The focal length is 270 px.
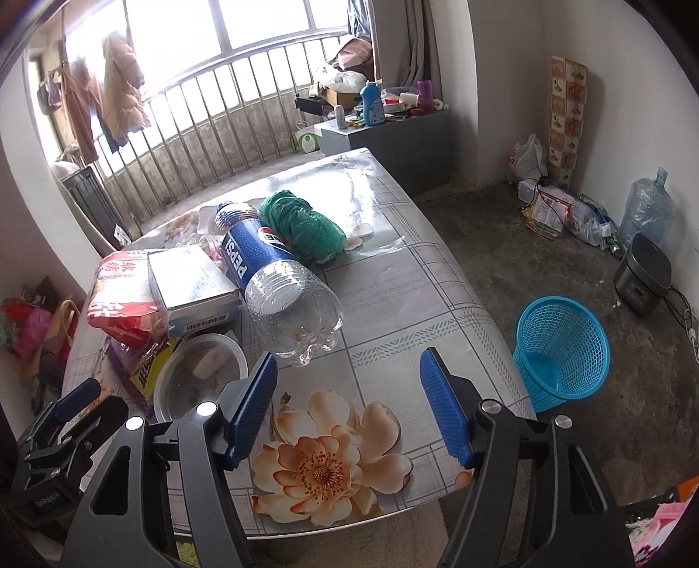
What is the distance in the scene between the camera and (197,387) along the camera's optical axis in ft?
0.712

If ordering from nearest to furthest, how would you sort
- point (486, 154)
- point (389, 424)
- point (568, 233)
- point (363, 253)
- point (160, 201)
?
point (389, 424), point (363, 253), point (568, 233), point (486, 154), point (160, 201)

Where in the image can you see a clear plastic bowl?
(196, 375)

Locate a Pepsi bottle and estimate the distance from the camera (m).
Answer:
(271,279), 0.196 m

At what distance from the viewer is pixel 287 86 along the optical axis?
5.610 feet

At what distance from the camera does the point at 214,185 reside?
2022 mm

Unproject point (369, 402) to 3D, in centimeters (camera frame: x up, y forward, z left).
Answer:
(-8.5, 18.7, -1.7)

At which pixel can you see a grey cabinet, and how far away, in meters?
[393,144], 1.005 meters

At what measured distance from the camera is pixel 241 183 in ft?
6.183

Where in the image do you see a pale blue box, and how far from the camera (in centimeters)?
(192, 284), 21.7 centimeters

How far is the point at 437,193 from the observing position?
1238 millimetres

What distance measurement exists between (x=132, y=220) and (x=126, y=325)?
2.228 metres

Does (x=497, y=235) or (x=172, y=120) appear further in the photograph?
(x=172, y=120)

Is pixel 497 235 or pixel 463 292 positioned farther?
pixel 497 235

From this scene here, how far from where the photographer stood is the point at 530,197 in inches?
40.50

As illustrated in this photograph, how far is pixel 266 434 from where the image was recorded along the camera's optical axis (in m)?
0.180

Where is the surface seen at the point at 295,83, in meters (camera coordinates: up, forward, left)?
(1.670, 1.709, 0.419)

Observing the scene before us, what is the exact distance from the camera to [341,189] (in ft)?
1.364

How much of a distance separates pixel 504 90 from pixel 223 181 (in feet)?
7.085

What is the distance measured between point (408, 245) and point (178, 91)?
7.636ft

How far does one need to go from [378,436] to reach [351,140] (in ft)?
3.310

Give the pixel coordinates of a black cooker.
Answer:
(642, 279)

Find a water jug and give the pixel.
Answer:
(646, 209)
